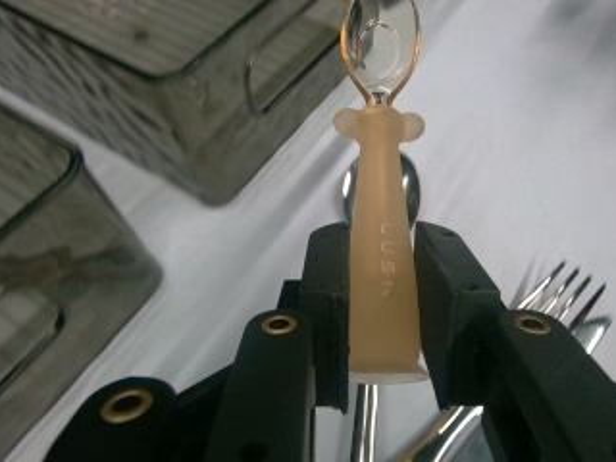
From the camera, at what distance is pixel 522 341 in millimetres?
63

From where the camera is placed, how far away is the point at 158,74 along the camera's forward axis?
138 millimetres

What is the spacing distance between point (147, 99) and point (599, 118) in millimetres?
235

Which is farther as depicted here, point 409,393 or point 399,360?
point 409,393

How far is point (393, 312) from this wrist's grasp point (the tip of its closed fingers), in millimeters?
25

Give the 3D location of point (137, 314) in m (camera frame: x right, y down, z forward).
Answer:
(-0.070, 0.035, 0.179)

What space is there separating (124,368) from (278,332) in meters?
0.124

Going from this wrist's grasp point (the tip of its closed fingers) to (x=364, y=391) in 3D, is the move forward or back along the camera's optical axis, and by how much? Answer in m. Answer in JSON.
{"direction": "forward", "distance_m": 0.043}

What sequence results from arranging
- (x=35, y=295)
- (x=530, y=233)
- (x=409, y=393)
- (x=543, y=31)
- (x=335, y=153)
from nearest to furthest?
(x=35, y=295) < (x=409, y=393) < (x=530, y=233) < (x=335, y=153) < (x=543, y=31)

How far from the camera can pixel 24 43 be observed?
0.177 meters

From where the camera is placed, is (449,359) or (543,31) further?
(543,31)

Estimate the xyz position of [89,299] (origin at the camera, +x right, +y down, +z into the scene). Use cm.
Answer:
(-7.5, 2.4, 15.0)

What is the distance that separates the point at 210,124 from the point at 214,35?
13.6 cm

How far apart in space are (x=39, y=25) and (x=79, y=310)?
0.331 feet

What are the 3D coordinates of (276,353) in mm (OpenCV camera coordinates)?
(-5, 19, 65)

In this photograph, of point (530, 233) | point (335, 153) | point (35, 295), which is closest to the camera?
point (35, 295)

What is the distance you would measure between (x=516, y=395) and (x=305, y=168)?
0.550 feet

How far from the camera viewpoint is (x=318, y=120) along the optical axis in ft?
0.753

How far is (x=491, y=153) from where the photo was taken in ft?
0.703

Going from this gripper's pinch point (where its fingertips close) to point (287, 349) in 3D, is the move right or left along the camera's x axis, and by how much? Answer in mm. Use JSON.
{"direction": "left", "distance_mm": 22}

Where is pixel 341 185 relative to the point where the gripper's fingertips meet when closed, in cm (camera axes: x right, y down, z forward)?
(-0.2, -3.0, 9.5)

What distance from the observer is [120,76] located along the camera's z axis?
5.76 inches

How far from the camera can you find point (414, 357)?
0.086 metres

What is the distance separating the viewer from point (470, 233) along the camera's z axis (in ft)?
0.624

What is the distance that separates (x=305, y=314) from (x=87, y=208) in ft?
0.289

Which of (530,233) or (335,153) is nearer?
(530,233)

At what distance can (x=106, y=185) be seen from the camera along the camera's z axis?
21.4 centimetres
